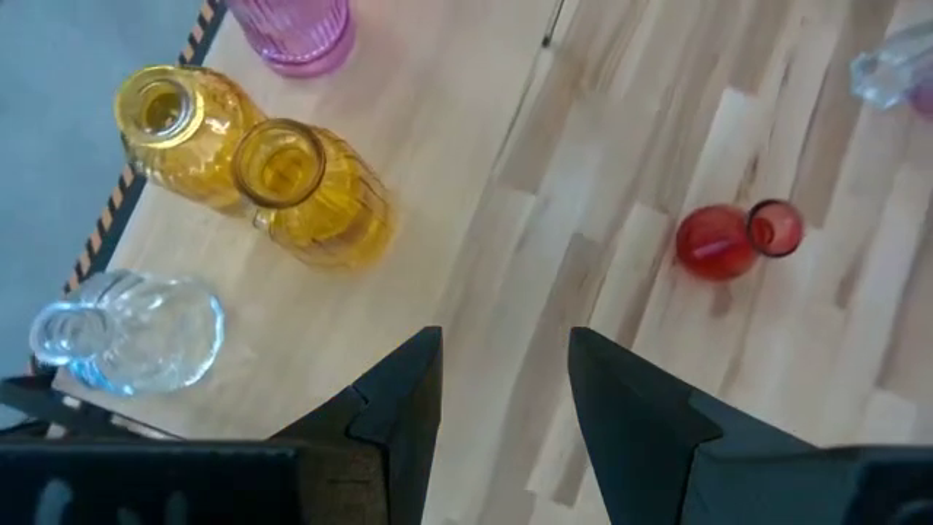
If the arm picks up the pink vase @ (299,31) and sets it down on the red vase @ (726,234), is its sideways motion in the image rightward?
yes
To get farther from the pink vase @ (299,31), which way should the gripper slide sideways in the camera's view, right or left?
right
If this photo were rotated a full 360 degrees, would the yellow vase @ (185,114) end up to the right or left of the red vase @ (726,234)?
left
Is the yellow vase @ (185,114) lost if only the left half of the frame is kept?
no
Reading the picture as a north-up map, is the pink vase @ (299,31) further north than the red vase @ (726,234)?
yes
